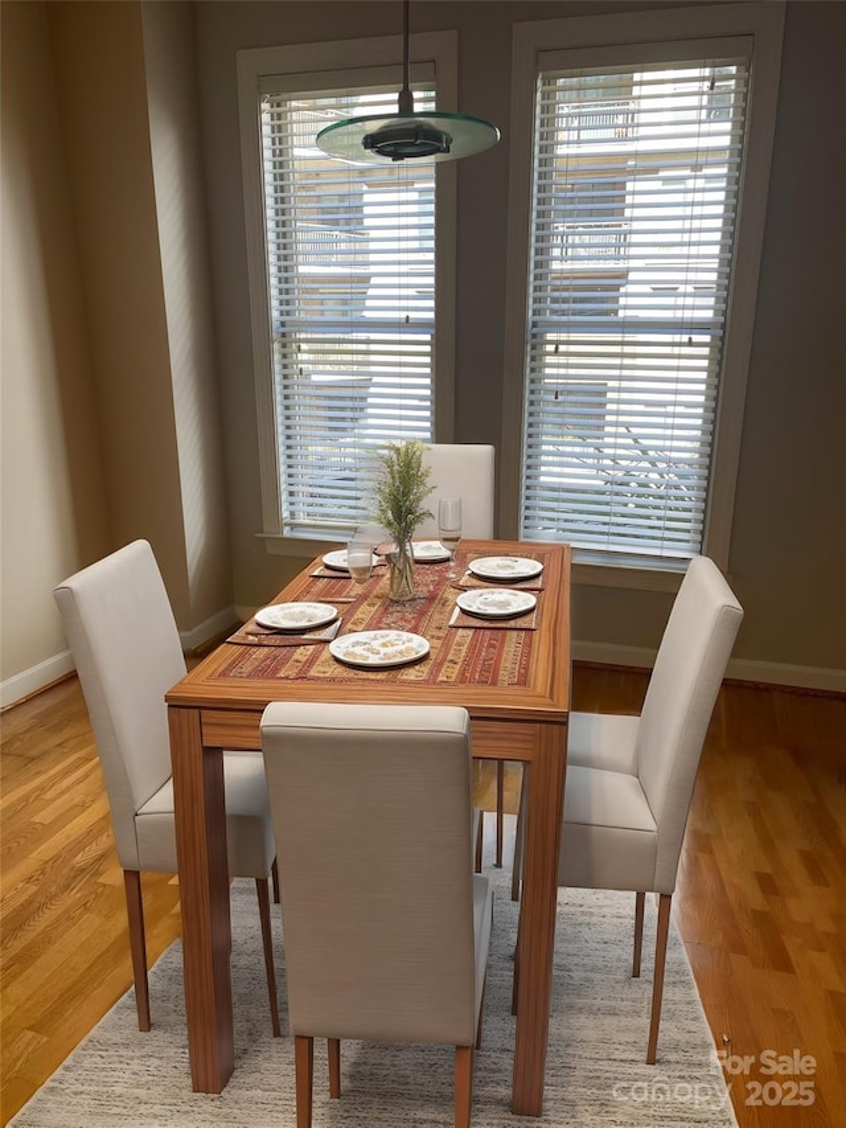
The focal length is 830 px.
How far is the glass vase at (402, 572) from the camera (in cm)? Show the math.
Edge pixels: (399, 544), (402, 602)
Physical size ≈ 14.5 cm
Apparent size = sqrt((402 - 399)^2 + (602 - 544)^2) = 58 px
Depth = focal length * physical size / apparent size = 830 * 14.5 / 58 = 207.5 cm
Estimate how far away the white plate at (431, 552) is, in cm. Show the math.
Edge pixels: (412, 554), (451, 552)
Physical size ≈ 12.0 cm
Apparent size = sqrt((451 - 412)^2 + (554 - 552)^2) = 39 px
Depth = focal length * physical size / apparent size = 830 * 12.0 / 39 = 255.4 cm
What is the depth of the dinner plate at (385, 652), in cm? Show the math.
Edge pixels: (329, 650), (430, 650)
Physical size ≈ 21.3 cm
Apparent size = 430 - 329 = 101 px
Depth = focal length * physical size / apparent size = 830 * 21.3 / 101 = 175.0 cm
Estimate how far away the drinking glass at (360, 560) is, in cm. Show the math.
Edge pixels: (360, 542), (360, 583)
Physical size ≈ 10.2 cm
Apparent size = 583 - 542 = 41 px
Depth = focal length * physical size / apparent size = 830 * 10.2 / 41 = 206.5 cm
